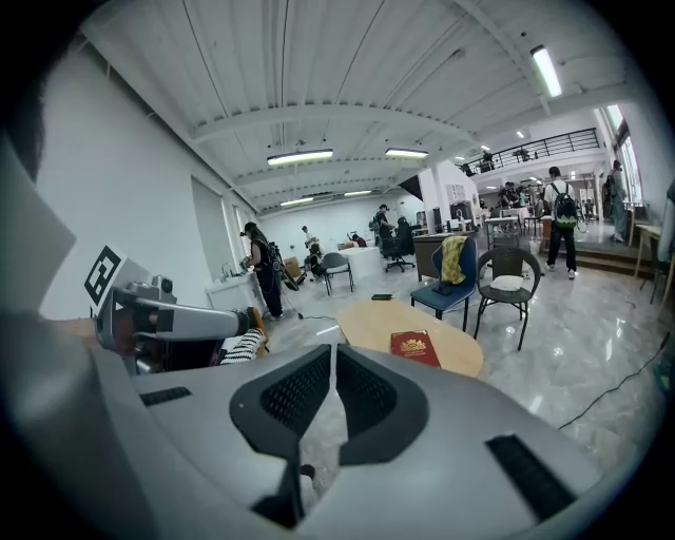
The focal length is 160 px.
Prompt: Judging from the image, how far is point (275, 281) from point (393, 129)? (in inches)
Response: about 137.2 in

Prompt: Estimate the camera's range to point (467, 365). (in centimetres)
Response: about 45.1 cm

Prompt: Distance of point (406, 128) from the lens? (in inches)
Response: about 93.6 in

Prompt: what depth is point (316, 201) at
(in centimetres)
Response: about 512.5 cm

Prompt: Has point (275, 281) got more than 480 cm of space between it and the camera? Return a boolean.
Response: false

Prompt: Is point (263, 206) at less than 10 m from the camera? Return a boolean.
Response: true

